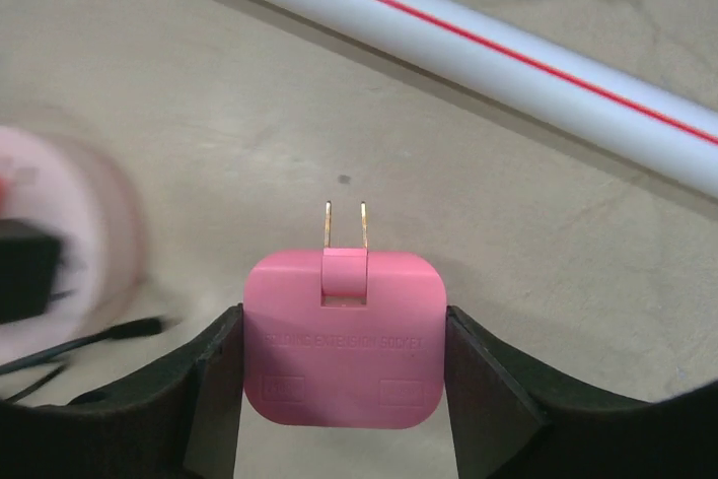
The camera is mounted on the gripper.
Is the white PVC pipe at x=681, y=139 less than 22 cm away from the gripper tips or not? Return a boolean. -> true
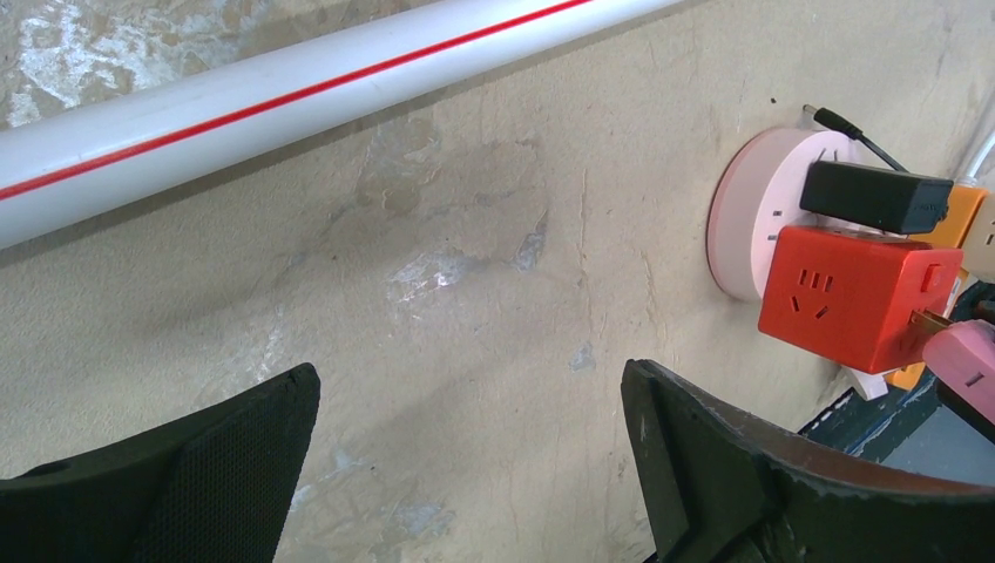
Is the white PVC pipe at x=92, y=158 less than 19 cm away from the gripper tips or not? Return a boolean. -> true
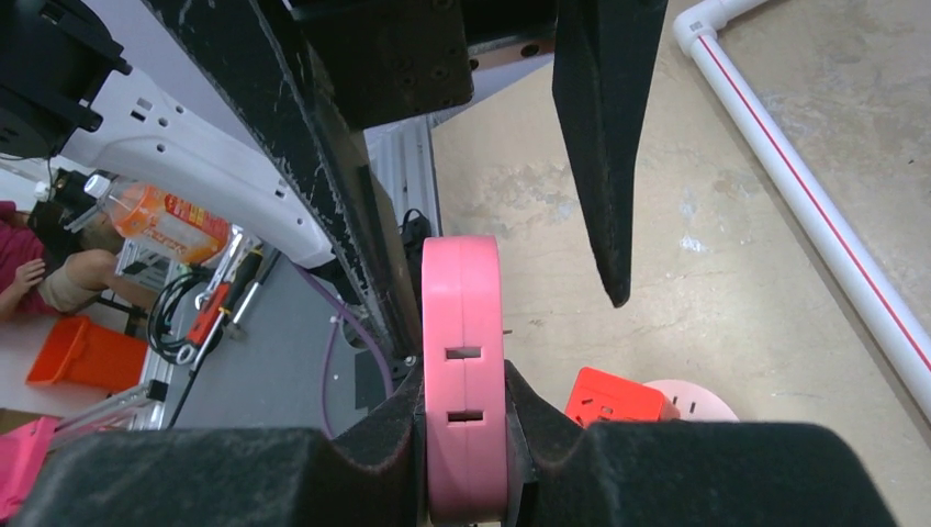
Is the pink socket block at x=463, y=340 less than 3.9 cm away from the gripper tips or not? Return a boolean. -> false
